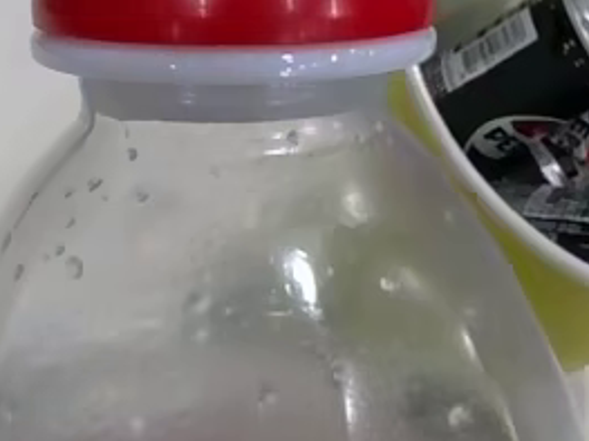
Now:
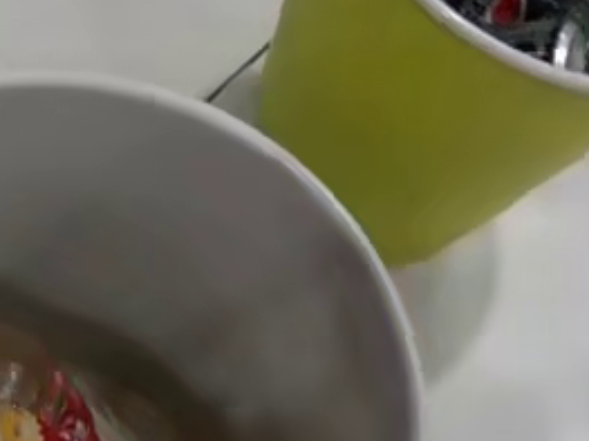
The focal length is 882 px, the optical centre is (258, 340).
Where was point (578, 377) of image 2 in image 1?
out of view
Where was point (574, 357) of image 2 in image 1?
out of view
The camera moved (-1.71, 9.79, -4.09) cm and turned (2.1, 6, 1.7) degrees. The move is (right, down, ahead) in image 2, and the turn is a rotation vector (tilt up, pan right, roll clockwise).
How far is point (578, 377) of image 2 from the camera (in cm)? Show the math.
Match in image 1: out of view, so can't triangulate
Estimated depth ≈ 55.3 cm
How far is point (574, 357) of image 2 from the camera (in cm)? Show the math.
Match in image 1: out of view, so can't triangulate
Estimated depth ≈ 55.7 cm
